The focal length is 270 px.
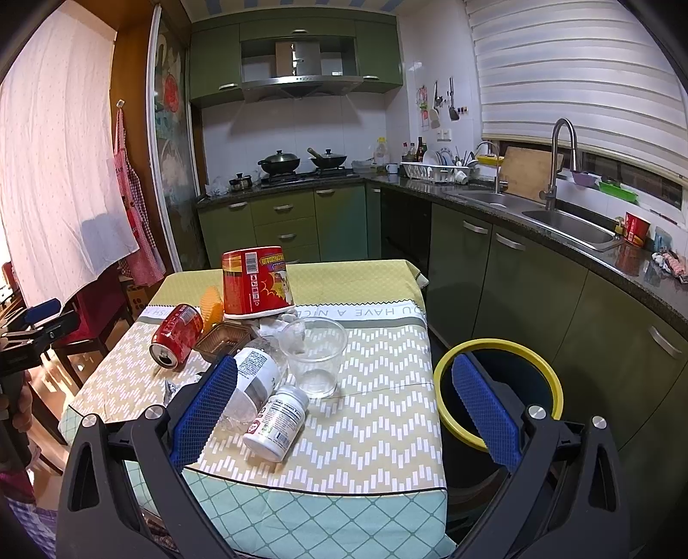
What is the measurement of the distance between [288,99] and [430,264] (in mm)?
1891

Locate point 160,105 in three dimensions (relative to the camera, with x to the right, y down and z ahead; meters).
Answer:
(-1.046, -1.007, 0.996)

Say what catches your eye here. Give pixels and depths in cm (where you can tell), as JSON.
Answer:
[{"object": "white pill bottle", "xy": [279, 420], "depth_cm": 23.4}, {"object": "clear bottle", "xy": [254, 379]}, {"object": "red can", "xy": [177, 329], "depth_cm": 35.8}, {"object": "sink", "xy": [572, 224]}, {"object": "clear cup", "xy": [318, 352]}, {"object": "upturned red noodle tub", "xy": [255, 282], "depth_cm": 39.4}]

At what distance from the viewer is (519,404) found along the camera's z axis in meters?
0.068

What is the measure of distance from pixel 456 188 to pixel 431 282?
536mm

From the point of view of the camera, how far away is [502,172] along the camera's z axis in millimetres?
1223

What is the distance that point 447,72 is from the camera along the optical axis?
138.2 centimetres

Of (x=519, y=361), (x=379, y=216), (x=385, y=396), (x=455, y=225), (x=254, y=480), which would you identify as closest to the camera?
(x=254, y=480)

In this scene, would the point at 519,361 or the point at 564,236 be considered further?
the point at 564,236

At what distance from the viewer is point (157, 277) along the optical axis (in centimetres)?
118.3

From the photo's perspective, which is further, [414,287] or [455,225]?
[455,225]

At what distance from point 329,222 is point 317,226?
0.096m

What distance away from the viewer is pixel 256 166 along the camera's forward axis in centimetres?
210.2

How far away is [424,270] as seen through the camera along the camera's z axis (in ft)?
4.515

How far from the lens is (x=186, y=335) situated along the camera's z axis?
37.3cm

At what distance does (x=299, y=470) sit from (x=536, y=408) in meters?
0.245

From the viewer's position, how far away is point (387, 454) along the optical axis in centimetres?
23.2

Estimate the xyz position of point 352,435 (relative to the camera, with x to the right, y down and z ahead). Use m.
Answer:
(0.010, 0.173, 0.257)
